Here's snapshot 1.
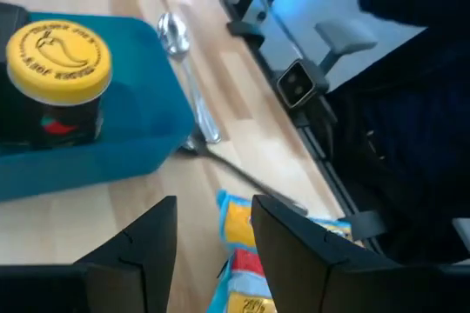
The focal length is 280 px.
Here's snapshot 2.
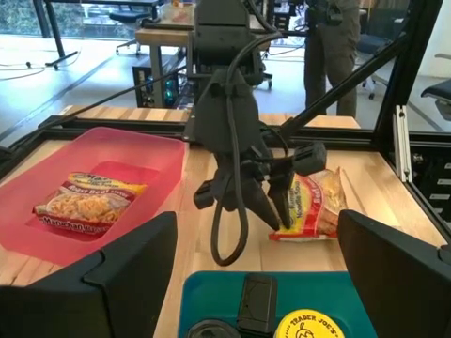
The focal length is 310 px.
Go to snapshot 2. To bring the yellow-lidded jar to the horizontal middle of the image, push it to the left.
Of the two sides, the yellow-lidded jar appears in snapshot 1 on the left.
